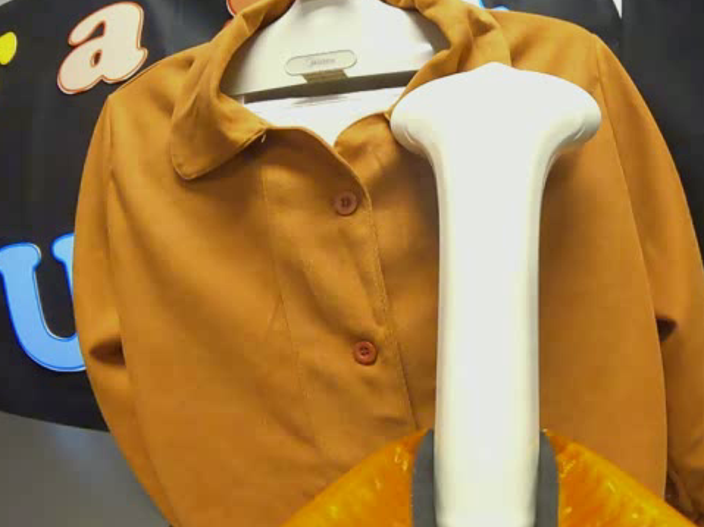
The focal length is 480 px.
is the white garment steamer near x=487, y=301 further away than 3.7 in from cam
yep
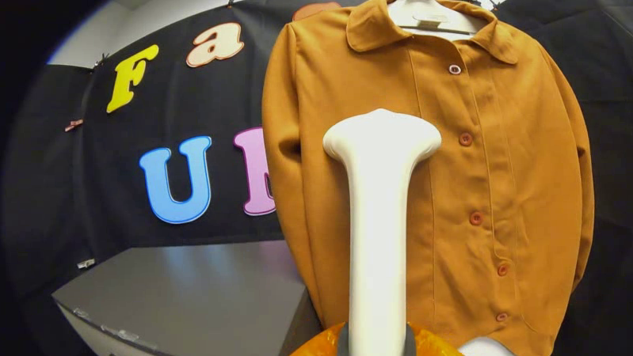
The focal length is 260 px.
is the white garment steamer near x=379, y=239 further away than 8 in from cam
nope
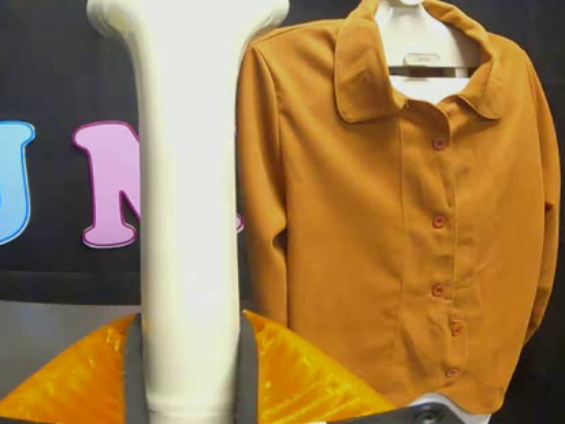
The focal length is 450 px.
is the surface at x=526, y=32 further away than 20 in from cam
yep
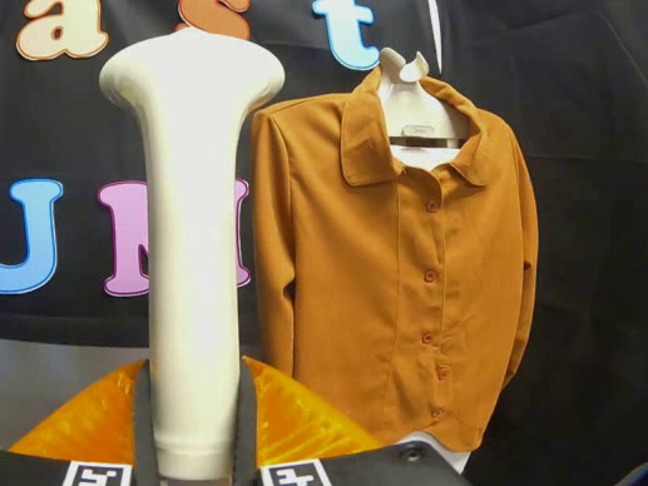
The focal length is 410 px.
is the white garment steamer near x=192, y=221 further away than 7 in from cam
nope
